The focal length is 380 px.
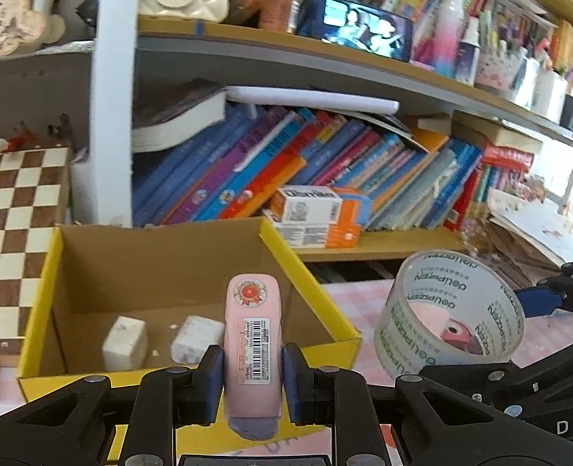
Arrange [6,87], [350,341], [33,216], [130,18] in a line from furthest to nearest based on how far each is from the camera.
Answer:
1. [6,87]
2. [33,216]
3. [130,18]
4. [350,341]

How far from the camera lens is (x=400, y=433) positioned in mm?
82

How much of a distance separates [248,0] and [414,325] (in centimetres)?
42.8

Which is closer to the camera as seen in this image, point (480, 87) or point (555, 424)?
point (555, 424)

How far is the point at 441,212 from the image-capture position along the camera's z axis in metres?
0.713

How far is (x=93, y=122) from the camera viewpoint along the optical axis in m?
0.351

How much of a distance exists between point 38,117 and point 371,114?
1.902 feet

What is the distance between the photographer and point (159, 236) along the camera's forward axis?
1.291 feet

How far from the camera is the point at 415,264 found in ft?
0.710

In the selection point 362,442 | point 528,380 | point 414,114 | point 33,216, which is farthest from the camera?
point 414,114

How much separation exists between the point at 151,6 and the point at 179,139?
16.6 cm

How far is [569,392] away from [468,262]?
127 mm

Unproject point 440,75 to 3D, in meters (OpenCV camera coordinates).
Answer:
(0.227, -0.233, 0.489)

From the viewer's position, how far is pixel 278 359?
14.3 cm

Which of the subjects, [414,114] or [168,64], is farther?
[414,114]

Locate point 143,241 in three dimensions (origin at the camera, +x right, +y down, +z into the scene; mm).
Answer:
(-154, 8, 388)

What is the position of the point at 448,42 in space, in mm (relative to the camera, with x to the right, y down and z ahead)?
(261, -305, 508)

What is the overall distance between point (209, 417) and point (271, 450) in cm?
23.6

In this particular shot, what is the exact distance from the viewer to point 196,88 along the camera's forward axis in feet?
1.656

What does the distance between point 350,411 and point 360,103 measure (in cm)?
41.6

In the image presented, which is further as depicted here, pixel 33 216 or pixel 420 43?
pixel 420 43

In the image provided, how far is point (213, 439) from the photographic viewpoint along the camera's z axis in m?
0.263

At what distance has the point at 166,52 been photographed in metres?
0.587
